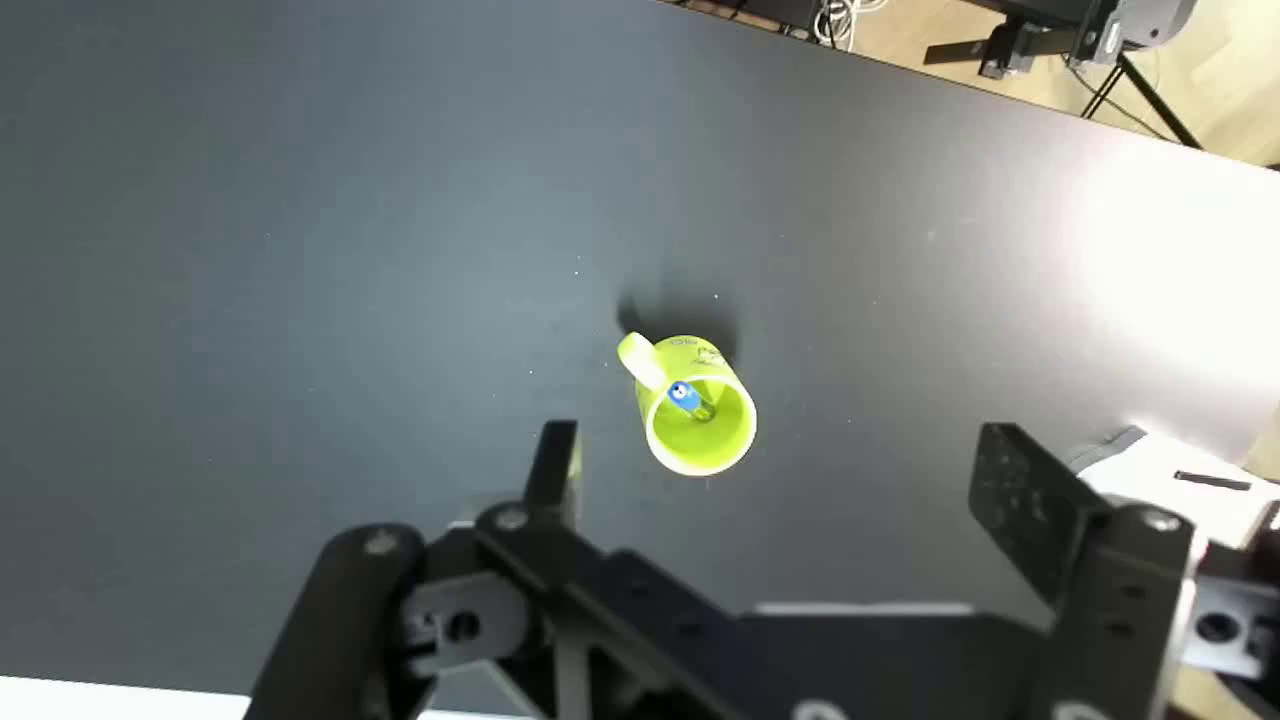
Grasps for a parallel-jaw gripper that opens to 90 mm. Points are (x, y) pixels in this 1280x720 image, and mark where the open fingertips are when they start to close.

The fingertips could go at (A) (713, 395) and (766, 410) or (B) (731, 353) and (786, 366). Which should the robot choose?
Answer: A

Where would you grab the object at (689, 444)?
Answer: [[635, 397], [745, 371]]

